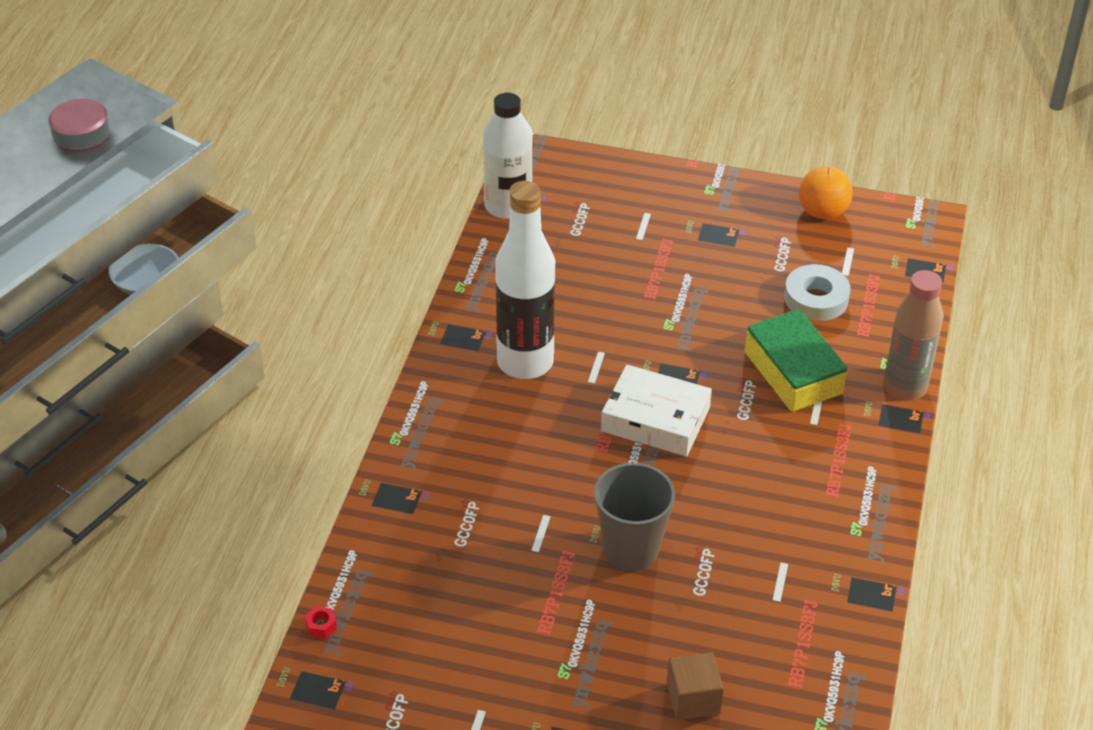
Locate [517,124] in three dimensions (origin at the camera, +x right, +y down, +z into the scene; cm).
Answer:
(-3.2, -26.6, 205.8)

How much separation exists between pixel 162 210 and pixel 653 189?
883 mm

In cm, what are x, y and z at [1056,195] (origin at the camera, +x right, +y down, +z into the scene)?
(94.9, -31.5, 345.5)

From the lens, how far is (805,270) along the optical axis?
6.719 feet

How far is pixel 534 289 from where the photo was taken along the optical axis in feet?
6.12

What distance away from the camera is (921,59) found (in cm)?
375.3

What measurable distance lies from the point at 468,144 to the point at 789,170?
2.004ft

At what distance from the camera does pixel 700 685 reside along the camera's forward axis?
1.63 metres

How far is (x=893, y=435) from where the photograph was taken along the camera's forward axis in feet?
6.23

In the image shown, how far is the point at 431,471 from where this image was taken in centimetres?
186.1

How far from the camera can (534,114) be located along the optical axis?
3.62 m

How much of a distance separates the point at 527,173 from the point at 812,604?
0.63m

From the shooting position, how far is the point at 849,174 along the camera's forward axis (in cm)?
349.3

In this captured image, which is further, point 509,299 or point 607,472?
point 509,299

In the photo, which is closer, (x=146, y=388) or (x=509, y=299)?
(x=509, y=299)

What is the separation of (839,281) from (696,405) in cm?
26.1

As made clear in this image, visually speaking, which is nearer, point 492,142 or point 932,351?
point 932,351
